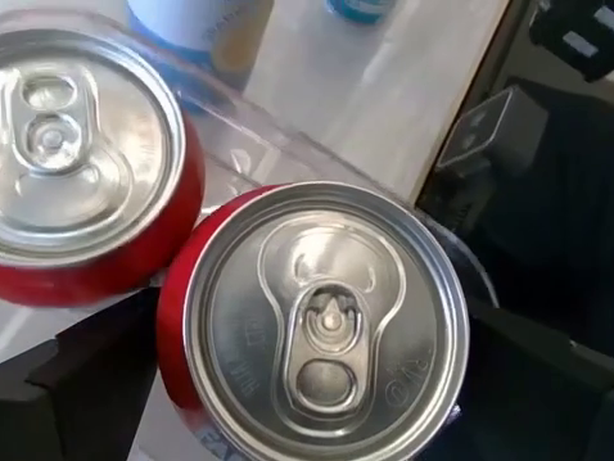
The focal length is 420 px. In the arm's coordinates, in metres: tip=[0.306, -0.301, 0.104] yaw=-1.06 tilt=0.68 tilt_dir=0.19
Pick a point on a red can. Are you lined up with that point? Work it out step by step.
Red can: at (321, 320)
Where the gripper would land if it went straight down: (303, 307)
Gap right in the image ≈ -0.007 m (measured in the arm's xy plane; from this camera angle, the point appears right of the landing spot)
Gap up in the image ≈ -0.006 m
Image right, in the arm's axes = (cos(yaw), sin(yaw)) = (cos(-1.06), sin(-1.06)) = (0.489, -0.872)
Image up, in the arm's axes = (-sin(yaw), cos(yaw)) = (0.872, 0.489)
Move = gap right × image right + gap up × image up = -0.007 × (0.489, -0.872) + (-0.006) × (0.872, 0.489) = (-0.009, 0.003) m
Target = tip + move = (0.306, -0.301) + (-0.009, 0.003) = (0.297, -0.298) m
Distance to move = √((-0.009)² + 0.003²) = 0.009 m
Lined up (within 0.02 m)? 0.009 < 0.02, so yes
